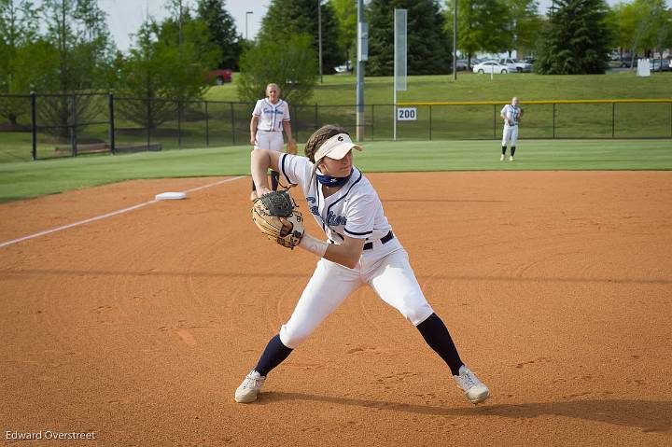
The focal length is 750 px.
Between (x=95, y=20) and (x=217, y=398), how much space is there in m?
40.4

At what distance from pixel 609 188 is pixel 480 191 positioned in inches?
113

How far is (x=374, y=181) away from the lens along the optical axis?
18016 millimetres

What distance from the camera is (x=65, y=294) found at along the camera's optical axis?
7668mm

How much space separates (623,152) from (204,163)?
15.5 meters

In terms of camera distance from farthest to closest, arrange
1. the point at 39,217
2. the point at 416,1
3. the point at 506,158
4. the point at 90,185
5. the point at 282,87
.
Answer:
the point at 416,1 > the point at 282,87 > the point at 506,158 > the point at 90,185 > the point at 39,217

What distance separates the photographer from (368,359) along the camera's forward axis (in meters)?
5.72

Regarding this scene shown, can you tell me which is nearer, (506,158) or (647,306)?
(647,306)

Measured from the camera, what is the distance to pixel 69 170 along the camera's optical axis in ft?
72.2

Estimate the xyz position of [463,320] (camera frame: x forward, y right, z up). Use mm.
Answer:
(6715, 1146, -873)

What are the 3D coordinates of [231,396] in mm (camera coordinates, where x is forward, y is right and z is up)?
(5016, -706, -1160)

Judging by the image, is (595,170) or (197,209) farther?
(595,170)

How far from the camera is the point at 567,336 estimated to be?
626cm

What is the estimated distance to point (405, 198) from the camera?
1463cm

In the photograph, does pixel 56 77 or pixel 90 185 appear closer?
pixel 90 185

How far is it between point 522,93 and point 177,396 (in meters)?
59.2

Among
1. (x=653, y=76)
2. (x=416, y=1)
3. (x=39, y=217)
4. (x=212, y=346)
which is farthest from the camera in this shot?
(x=416, y=1)

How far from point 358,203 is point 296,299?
3.24 metres

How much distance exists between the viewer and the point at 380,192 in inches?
613

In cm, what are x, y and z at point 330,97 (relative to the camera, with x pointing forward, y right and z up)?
(6325, -44, 1068)

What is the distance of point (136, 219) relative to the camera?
39.8 feet

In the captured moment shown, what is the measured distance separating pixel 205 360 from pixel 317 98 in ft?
190

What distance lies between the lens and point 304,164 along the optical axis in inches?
189
